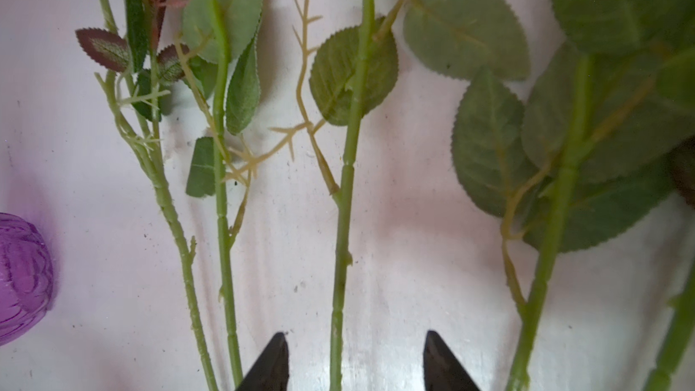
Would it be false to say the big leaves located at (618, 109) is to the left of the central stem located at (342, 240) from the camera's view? yes
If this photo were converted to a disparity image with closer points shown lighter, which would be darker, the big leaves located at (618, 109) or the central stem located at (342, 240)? the central stem
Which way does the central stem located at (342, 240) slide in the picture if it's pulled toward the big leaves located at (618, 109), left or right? right
